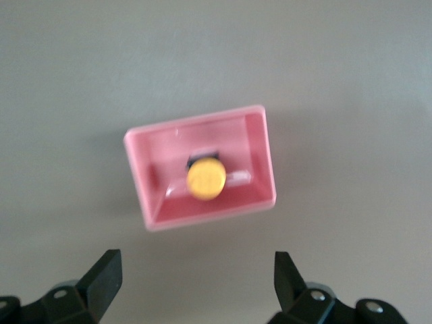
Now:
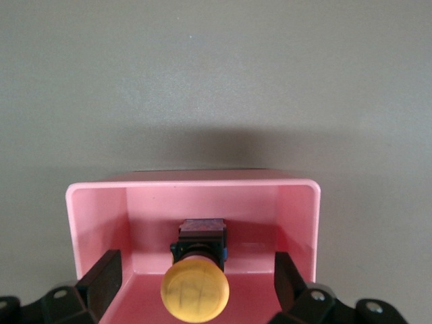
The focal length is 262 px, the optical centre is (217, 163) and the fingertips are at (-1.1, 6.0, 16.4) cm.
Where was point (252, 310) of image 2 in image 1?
[241, 198]
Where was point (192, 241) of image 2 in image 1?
[199, 156]
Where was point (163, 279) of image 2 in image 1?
[188, 174]
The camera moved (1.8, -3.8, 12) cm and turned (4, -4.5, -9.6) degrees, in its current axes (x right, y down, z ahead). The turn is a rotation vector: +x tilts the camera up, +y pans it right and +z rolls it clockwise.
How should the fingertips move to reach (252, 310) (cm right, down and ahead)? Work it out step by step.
In image 1: (241, 198)
Lens distortion: small
Without the rotation = (241, 198) rotated by (-4, 4.5, 9.6) degrees = (254, 223)
Shift in y = 223 - 310 = -87 px
Pixels from centre = 223 - 163 = 60 px
Depth = (focal length * move down - pixels from centre * move ahead) / shift = (262 * (-3.8) - 60 * 12) / (-87) = (-995.6 - 720) / (-87) = -1715.6 / (-87) = 19.7 cm
Right of the camera ≈ 2.7 cm
Down from the camera ≈ 11.2 cm
From the fingertips = (right, down, depth) - fingertips = (2.7, 11.2, 19.7) - (-1.1, 6.0, 16.4) = (3.8, 5.2, 3.3) cm
Between the fingers? no
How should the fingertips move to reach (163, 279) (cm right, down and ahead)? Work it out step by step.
In image 1: (188, 174)
Lens distortion: small
Without the rotation = (188, 174) rotated by (-4, 4.5, 9.6) degrees = (206, 189)
Shift in y = 189 - 279 = -90 px
Pixels from centre = 189 - 163 = 26 px
Depth = (focal length * move down - pixels from centre * move ahead) / shift = (262 * (-3.8) - 26 * 12) / (-90) = (-995.6 - 312) / (-90) = -1307.6 / (-90) = 14.5 cm
Right of the camera = (x - centre x) * depth / focal length = (163 - 217) * 14.5 / 262 = -3.0 cm
Down from the camera = (y - centre y) * depth / focal length = (279 - 163) * 14.5 / 262 = 6.4 cm
From the fingertips = (right, down, depth) - fingertips = (-3.0, 6.4, 14.5) - (-1.1, 6.0, 16.4) = (-1.9, 0.4, -1.9) cm
Between the fingers? yes
